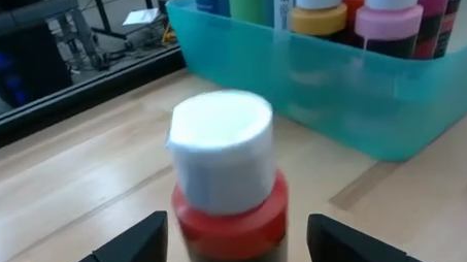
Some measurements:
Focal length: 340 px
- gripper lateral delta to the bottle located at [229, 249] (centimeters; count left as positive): +0.5
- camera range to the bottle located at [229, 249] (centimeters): 8.6
